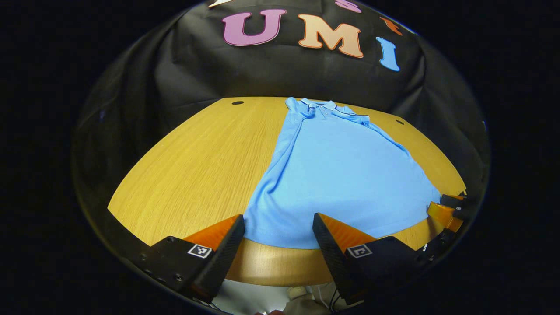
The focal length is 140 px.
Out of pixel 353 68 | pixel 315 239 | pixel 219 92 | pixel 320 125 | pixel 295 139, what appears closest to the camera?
pixel 315 239

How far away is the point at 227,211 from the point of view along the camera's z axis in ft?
0.53

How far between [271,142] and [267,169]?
0.09 metres

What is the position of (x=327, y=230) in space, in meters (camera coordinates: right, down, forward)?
(0.044, 0.073, 0.109)

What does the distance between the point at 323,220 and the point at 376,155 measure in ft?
0.76

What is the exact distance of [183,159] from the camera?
23.0 cm

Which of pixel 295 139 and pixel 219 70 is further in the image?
pixel 219 70

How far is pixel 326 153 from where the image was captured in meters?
0.26

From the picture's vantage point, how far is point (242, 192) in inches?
7.33

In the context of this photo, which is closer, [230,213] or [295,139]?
[230,213]

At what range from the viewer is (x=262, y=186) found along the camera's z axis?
0.19 metres

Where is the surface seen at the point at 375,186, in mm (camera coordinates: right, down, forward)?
(160, 49, 193)

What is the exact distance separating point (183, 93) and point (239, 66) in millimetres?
340

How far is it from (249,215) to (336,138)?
0.884 ft

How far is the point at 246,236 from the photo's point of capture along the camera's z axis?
0.449ft

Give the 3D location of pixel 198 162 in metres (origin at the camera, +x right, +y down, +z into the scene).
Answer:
(-0.151, 0.003, 0.230)

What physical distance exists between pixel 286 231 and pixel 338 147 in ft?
0.72

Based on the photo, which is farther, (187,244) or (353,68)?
(353,68)

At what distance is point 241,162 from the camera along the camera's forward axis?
237 millimetres

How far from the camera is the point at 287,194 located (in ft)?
0.61

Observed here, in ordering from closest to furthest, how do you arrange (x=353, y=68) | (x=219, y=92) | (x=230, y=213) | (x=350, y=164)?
1. (x=230, y=213)
2. (x=350, y=164)
3. (x=353, y=68)
4. (x=219, y=92)

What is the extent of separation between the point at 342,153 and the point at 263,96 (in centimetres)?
55.0

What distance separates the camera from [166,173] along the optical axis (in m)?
0.20
